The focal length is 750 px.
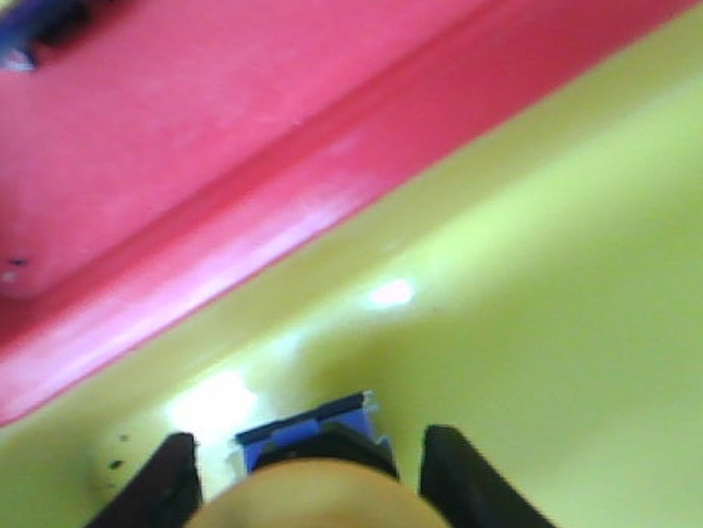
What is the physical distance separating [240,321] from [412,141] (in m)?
0.056

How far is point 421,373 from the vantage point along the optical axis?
0.536ft

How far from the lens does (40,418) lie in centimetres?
14.8

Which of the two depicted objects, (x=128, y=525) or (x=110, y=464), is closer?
(x=128, y=525)

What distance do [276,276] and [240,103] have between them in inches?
1.61

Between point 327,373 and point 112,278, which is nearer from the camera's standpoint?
point 112,278

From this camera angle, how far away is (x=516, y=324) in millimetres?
160

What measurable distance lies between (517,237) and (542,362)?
27 millimetres

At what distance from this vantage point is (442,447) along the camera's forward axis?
105mm

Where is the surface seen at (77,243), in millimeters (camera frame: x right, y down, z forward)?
(-64, -5, 172)

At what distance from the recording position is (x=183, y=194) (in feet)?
0.553

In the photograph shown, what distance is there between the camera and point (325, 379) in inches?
6.54

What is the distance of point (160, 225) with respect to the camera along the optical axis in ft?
0.528

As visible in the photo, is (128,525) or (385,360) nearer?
(128,525)

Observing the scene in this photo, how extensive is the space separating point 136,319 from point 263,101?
57 mm

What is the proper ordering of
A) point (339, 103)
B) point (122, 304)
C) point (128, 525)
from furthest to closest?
point (339, 103), point (122, 304), point (128, 525)

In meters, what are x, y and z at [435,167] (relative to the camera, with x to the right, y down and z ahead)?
(0.016, -0.019, 0.147)

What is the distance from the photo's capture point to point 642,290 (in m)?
0.157

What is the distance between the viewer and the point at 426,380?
0.536ft

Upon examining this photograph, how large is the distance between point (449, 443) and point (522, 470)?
0.204ft

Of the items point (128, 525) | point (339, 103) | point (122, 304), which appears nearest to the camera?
point (128, 525)

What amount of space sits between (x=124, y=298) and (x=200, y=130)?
4.6 centimetres

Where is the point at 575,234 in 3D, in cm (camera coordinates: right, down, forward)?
(4.6, -0.6, 15.8)
